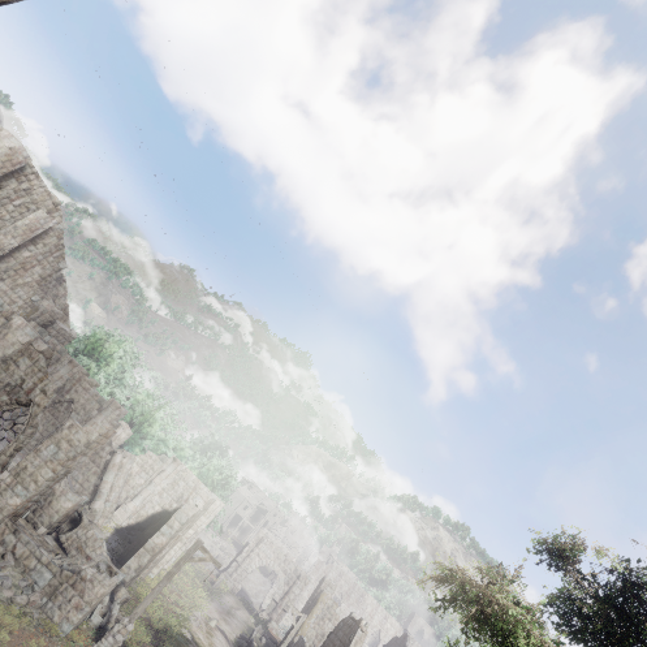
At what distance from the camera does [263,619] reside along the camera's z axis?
42.6 m

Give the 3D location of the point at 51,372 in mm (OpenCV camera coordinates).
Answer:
(-20121, 3662, 32638)

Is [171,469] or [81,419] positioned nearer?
[81,419]

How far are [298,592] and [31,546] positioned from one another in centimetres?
3625

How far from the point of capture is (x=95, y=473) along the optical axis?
1206 inches

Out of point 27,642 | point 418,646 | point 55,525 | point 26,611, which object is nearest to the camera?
point 27,642

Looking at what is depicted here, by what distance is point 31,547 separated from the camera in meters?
16.6

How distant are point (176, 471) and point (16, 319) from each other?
2053cm

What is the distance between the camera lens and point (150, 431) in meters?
41.6

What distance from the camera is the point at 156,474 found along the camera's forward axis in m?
35.5

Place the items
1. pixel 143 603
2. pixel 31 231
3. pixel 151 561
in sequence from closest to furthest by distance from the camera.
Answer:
1. pixel 143 603
2. pixel 151 561
3. pixel 31 231

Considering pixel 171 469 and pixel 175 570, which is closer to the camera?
pixel 175 570

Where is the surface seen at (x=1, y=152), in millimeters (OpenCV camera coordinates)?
(-16783, -8997, 22972)

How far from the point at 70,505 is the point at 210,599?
64.2 ft

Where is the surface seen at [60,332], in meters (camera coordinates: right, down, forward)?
(-22.50, 0.75, 37.65)

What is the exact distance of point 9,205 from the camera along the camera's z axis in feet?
84.6

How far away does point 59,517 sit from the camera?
2111cm

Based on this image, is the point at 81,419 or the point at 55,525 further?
the point at 81,419

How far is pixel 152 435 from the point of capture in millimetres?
41532

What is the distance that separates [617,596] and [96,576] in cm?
1734

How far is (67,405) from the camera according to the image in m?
32.4

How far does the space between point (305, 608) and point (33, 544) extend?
28021 millimetres

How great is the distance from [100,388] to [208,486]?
48.0ft
